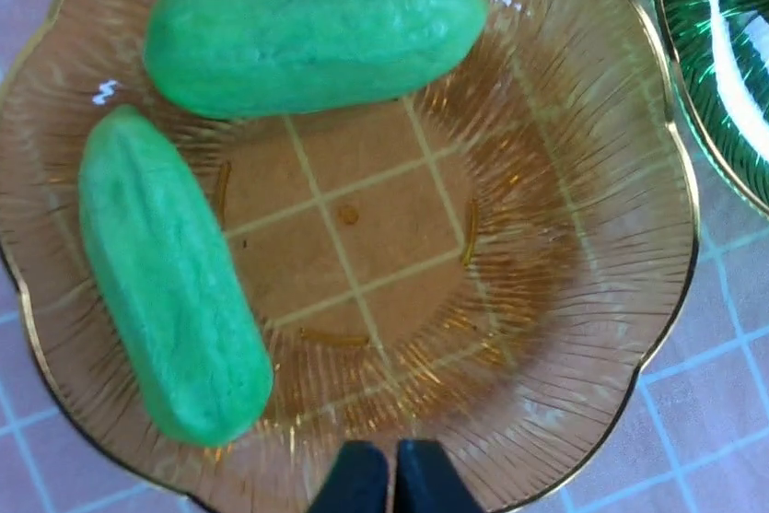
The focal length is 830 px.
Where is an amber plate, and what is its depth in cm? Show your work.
Position in the image: (460, 219)
Edges: (0, 247), (696, 247)
Size in pixels = 696 - 0 = 696 px
Actual size ~ 24.6 cm
Depth = focal length * actual size / size in pixels = 830 * 24.6 / 696 = 29.3 cm
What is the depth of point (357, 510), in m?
0.094
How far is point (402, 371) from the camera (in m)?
0.324
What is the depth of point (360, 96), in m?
0.285
